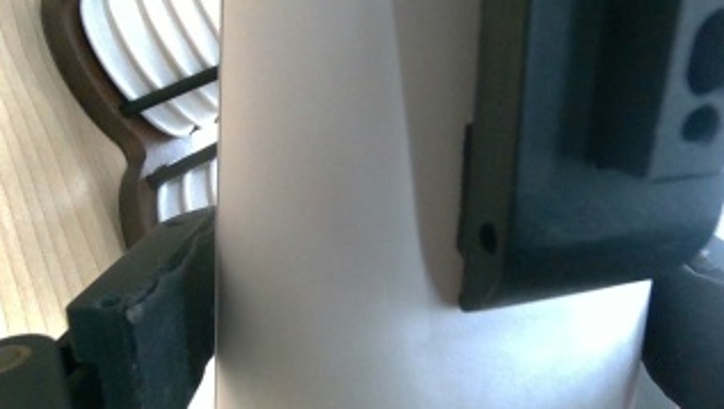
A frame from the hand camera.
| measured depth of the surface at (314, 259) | 0.061 meters |
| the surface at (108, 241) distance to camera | 0.216 meters |
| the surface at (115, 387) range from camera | 0.062 meters |
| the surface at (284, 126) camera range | 0.060 meters |
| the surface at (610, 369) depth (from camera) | 0.067 meters |
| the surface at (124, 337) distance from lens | 0.061 meters |
